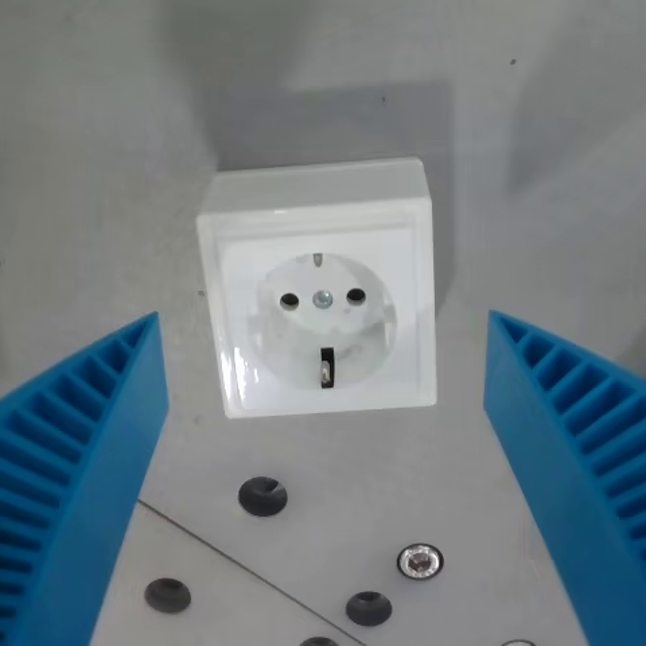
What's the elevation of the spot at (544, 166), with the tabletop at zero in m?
Approximately 0.000 meters.
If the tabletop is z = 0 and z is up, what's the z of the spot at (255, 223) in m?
Approximately 0.047 meters.
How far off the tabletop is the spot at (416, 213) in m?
Approximately 0.049 meters.
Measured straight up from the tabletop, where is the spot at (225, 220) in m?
Approximately 0.047 meters.
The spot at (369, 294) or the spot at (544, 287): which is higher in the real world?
The spot at (369, 294).
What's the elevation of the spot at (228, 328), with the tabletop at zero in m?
Approximately 0.047 meters.
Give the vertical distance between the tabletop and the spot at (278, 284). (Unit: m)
Approximately 0.044 meters.
